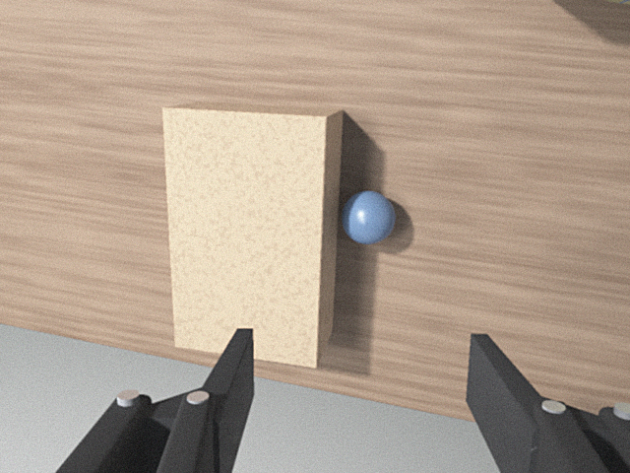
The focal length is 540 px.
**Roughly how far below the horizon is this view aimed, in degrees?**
68

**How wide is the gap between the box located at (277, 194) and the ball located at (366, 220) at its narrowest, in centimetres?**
0.7

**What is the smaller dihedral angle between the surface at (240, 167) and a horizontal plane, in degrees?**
0

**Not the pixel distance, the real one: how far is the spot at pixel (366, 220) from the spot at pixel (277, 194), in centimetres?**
6.7

